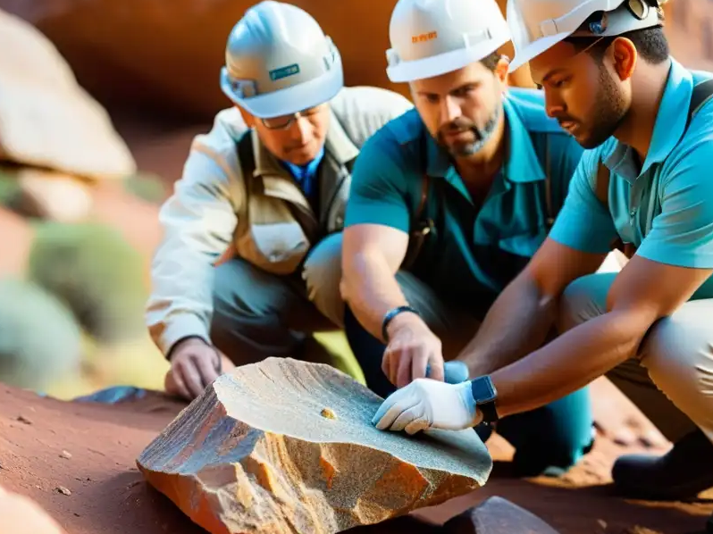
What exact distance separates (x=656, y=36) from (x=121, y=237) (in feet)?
15.3

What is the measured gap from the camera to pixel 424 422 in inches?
83.8

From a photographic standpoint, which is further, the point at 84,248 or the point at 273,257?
the point at 84,248

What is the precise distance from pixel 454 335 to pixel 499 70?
36.2 inches

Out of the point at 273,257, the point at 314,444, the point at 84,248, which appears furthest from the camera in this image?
the point at 84,248

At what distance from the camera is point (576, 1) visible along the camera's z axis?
2.20 m

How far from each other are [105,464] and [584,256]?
1373mm

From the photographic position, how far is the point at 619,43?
2190 millimetres

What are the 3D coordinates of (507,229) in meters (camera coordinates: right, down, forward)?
(0.47, -0.12, 3.00)

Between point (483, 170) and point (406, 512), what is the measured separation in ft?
4.14

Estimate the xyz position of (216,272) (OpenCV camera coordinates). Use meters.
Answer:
(-0.53, 0.02, 3.62)

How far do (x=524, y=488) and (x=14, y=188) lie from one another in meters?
5.12

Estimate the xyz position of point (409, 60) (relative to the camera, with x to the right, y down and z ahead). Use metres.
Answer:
(0.16, -0.62, 2.85)

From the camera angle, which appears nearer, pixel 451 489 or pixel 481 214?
pixel 451 489

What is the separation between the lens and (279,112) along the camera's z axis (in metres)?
3.16

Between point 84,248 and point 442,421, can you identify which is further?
point 84,248

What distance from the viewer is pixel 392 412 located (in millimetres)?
2131

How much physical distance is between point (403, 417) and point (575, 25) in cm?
98

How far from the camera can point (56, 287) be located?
5.93 m

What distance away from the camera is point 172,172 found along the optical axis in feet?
28.9

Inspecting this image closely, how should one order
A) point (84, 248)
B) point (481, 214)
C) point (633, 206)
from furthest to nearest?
point (84, 248), point (481, 214), point (633, 206)

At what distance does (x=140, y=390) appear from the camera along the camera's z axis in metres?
3.48

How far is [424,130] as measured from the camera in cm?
296
